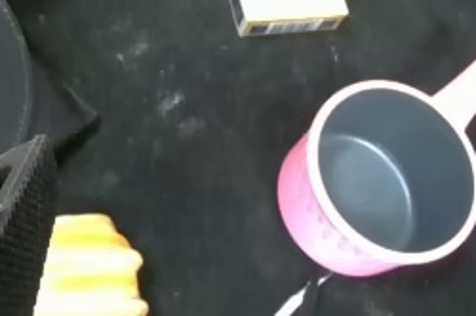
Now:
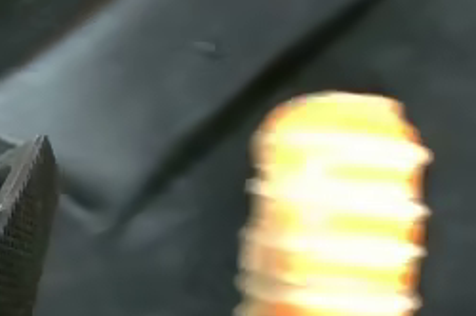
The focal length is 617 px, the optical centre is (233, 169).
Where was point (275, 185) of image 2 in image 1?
hidden
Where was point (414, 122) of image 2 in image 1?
[135, 234]
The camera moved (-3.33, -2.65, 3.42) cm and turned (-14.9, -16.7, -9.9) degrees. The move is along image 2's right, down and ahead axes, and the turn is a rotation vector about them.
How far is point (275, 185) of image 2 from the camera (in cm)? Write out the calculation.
Match in image 1: hidden, so can't triangulate
Depth by eye ~ 21.8 cm
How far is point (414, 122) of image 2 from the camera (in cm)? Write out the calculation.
Match in image 1: (135, 234)
Lens distortion: small
Without the rotation = (135, 234) rotated by (14.9, 16.7, 9.9) degrees = (321, 70)
Disparity in x = 321 - 414 = -93 px
Pixels from centre = 321 - 233 = 88 px
Depth = (focal length * move right - pixels from centre * move ahead) / disparity = (617 * (-3.33) - 88 * 3.42) / (-93) = (-2054.61 - 300.96) / (-93) = -2355.57 / (-93) = 25.3 cm
